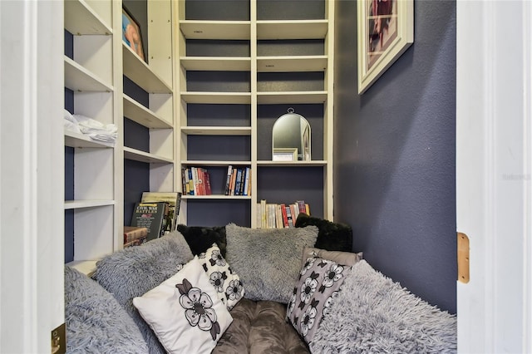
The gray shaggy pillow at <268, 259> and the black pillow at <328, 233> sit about 38 centimetres from each other.
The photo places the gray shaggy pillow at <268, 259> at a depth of 183 centimetres.
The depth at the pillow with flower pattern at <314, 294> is 143 centimetres.
